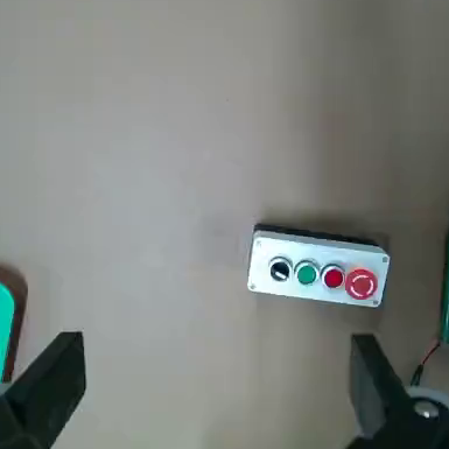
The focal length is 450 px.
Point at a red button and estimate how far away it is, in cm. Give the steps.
Position in the image: (360, 280)
Edges: (345, 283), (377, 283)
Apparent span = 377 - 345 = 32 px
Actual span ≈ 3.8 cm
Distance = focal length · actual span / apparent span = 450 · 3.8 / 32 = 53.4 cm
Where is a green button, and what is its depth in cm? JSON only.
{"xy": [306, 272], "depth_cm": 55.4}
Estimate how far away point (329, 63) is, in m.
0.582
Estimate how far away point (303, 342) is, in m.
0.653
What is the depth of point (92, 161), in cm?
60.6
